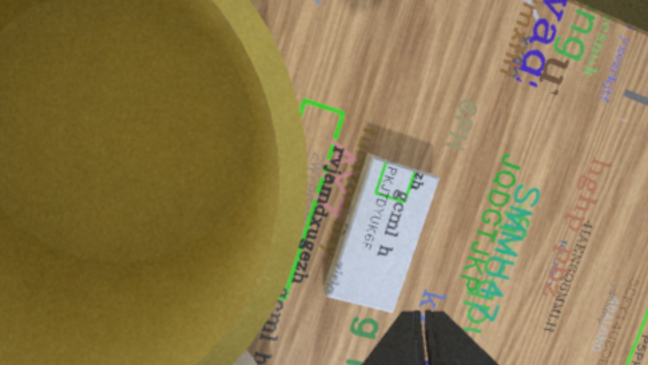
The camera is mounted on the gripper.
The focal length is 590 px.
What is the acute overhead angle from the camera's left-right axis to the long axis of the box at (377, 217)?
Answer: 72 deg
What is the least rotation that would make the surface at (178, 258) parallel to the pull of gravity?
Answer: 3 deg
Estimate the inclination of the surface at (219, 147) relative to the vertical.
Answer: 90 deg
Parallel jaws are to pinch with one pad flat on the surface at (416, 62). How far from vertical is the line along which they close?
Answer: 0 deg
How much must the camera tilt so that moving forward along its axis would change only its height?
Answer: 12 deg
